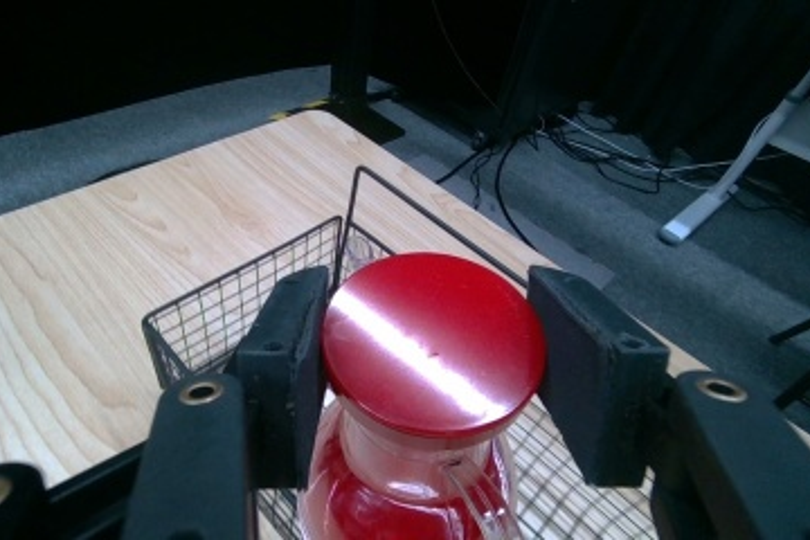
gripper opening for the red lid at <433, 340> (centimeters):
3.6
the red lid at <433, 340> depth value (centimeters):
8.0
